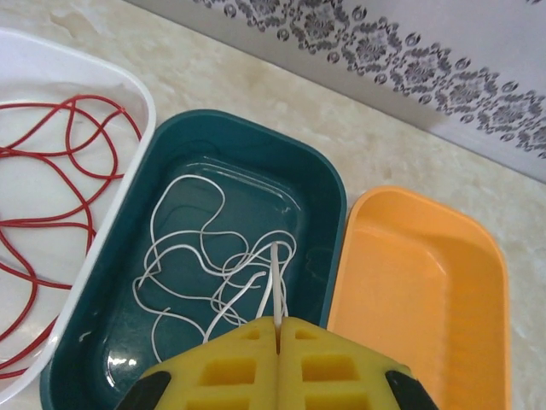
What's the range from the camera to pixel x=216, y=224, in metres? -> Pixel x=216, y=224 sits about 0.306 metres away.
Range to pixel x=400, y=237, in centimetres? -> It's 35.5 centimetres away.
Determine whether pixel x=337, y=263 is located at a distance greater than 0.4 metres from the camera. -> no
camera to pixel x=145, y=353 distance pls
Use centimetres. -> Around 25.7 centimetres.
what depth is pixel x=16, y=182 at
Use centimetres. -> 26.9 centimetres, roughly.
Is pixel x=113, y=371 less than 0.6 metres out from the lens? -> yes
